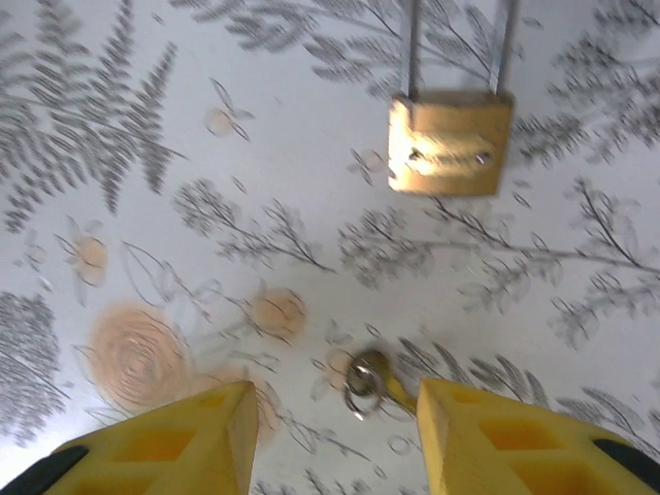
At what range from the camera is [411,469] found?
0.421ft

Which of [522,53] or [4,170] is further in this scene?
[4,170]

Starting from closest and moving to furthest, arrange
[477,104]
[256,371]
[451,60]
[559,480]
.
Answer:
1. [559,480]
2. [477,104]
3. [451,60]
4. [256,371]

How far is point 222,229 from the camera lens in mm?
134

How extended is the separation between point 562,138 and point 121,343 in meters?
0.16

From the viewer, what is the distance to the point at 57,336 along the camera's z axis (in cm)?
15.2

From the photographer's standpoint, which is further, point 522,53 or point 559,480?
point 522,53

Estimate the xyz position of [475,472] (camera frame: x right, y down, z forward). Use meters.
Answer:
(0.021, 0.033, 0.059)

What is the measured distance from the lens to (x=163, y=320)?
5.58 inches

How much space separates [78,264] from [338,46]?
11.9cm

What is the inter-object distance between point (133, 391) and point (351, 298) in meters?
0.09

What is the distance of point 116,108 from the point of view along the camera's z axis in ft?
0.46

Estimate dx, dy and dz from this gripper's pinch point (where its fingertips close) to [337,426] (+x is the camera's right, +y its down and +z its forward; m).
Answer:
(0.000, 0.023, 0.039)

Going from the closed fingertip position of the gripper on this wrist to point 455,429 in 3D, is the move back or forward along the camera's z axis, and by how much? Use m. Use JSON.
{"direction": "back", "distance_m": 0.025}

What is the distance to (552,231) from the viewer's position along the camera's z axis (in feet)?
0.38

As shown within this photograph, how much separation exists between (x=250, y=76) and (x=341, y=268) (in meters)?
0.07

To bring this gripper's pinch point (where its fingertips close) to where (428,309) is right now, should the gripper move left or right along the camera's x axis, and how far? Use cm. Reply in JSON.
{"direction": "right", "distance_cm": 2.8}

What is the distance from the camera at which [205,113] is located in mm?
132

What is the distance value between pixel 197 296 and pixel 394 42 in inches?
4.05

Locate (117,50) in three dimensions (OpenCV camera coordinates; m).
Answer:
(-0.074, -0.068, 0.137)

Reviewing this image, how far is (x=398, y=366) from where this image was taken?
12.6 cm

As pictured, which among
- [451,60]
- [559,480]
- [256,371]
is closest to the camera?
[559,480]

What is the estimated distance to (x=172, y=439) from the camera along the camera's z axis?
0.07m

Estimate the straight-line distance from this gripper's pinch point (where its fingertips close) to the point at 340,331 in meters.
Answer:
0.04

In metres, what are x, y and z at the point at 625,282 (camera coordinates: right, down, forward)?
(0.082, 0.010, 0.112)

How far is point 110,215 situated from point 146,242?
0.057 feet
